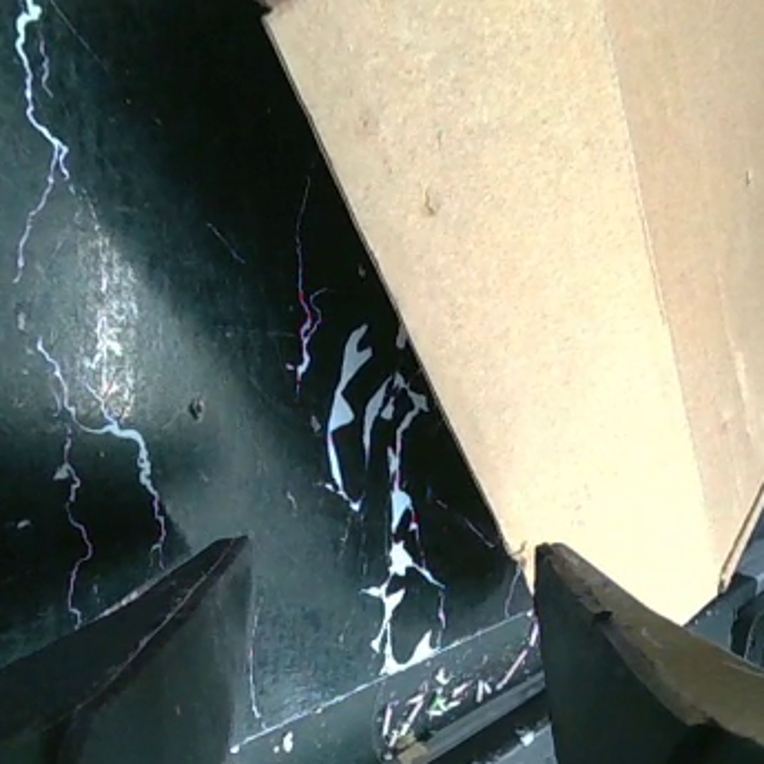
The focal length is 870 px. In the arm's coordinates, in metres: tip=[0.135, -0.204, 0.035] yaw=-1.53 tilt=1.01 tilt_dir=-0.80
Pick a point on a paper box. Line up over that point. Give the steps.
Paper box: pixel (552, 98)
Spot straight below the gripper: (268, 521)
Error right in the image ≈ 0.017 m
Error up in the image ≈ 0.076 m
Image right, in the arm's axes = (cos(yaw), sin(yaw)) = (cos(-1.53), sin(-1.53)) = (0.041, -0.999)
Image up, in the arm's axes = (-sin(yaw), cos(yaw)) = (0.999, 0.041)
Move = error right * image right + error up * image up = 0.017 * (0.041, -0.999) + 0.076 * (0.999, 0.041) = (0.077, -0.014) m
Goal = tip + move = (0.135, -0.204) + (0.077, -0.014) = (0.212, -0.218) m
Length of the move = sqrt(0.077^2 + (-0.014)^2) = 0.078 m
Lined up before the move (within 0.02 m)? 0.078 >= 0.02, so no
